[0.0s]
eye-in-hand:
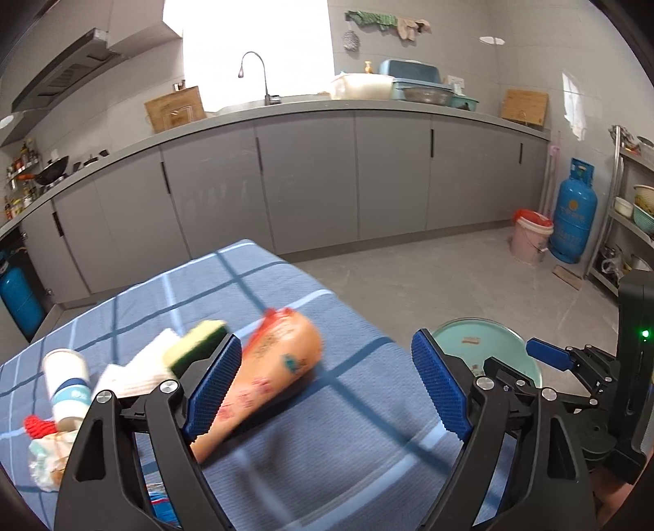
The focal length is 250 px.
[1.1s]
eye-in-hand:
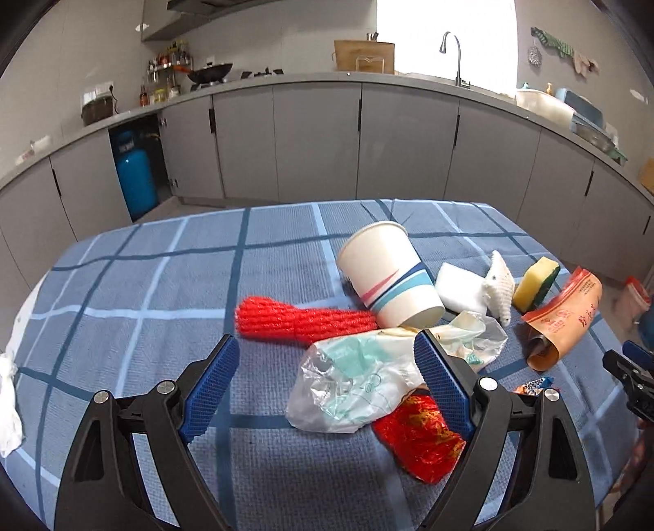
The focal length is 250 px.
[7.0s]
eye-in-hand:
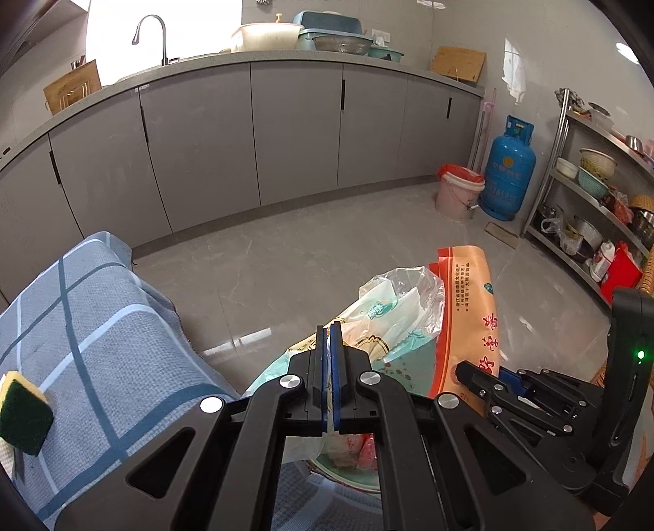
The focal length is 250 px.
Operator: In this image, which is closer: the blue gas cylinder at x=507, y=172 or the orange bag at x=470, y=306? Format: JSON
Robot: {"value": "orange bag"}
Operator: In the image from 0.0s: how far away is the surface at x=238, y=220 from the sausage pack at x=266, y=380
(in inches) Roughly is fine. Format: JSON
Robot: {"value_in": 41}
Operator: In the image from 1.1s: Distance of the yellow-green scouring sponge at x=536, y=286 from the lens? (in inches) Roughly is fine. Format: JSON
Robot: {"value_in": 7}
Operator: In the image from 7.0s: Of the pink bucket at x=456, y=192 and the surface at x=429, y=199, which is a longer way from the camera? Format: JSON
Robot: {"value": "surface at x=429, y=199"}
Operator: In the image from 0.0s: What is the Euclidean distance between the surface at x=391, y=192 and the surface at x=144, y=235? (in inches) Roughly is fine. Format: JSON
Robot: {"value_in": 49}
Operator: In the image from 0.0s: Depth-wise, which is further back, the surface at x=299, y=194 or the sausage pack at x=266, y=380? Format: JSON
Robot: {"value": "surface at x=299, y=194"}
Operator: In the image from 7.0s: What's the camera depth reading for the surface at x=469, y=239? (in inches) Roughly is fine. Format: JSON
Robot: {"value_in": 45}
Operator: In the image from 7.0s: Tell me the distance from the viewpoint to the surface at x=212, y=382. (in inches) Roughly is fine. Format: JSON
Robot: {"value_in": 6}
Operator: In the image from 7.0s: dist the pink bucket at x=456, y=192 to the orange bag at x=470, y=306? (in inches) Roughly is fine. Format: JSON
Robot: {"value_in": 47}
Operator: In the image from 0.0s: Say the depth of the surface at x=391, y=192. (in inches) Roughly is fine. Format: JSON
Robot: {"value_in": 46}
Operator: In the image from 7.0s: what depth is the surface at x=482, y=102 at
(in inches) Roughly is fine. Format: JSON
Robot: {"value_in": 50}
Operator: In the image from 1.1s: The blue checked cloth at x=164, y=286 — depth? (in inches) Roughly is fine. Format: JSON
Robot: {"value_in": 10}
